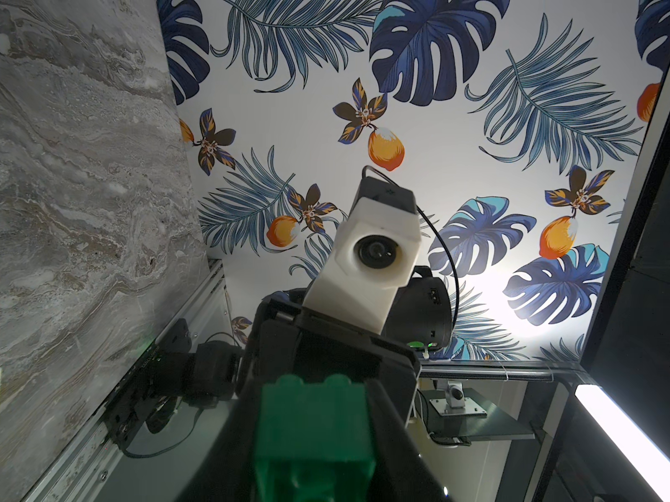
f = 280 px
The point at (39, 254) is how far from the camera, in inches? 11.0
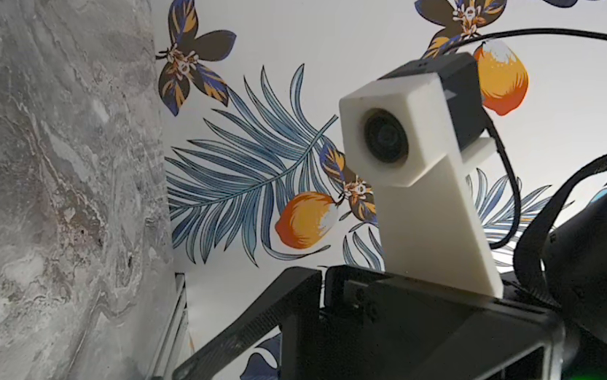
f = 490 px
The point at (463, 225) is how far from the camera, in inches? 7.6
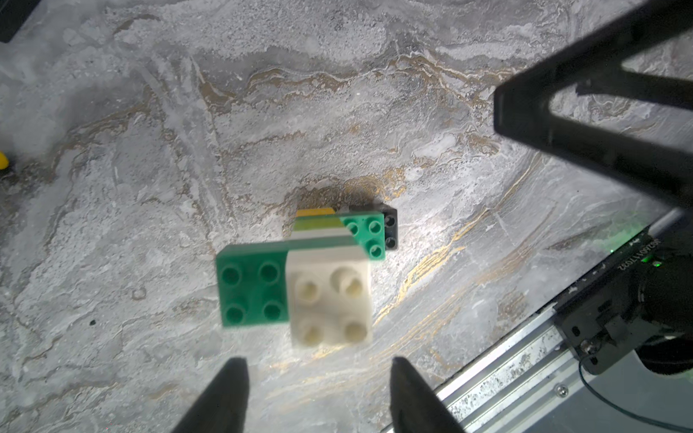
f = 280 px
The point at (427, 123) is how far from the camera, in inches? 10.2
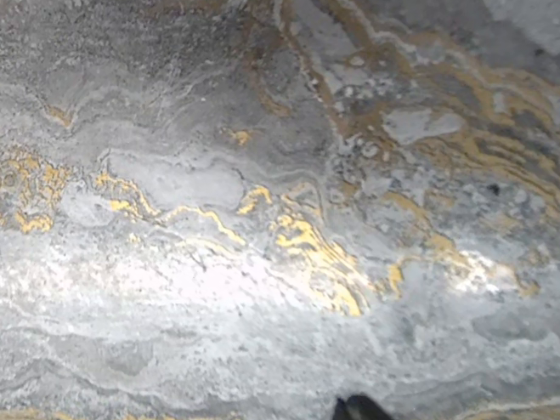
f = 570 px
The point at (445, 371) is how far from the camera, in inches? 6.9
